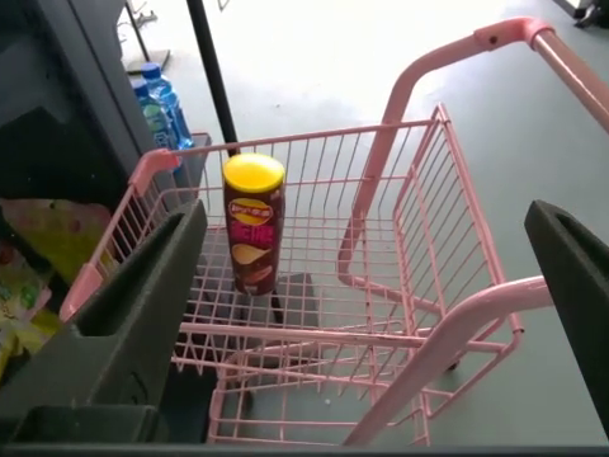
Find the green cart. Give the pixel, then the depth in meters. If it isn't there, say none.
none

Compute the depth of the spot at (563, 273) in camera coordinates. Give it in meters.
0.095

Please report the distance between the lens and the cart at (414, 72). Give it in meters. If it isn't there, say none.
0.488

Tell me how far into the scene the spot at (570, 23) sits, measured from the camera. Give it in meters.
2.086

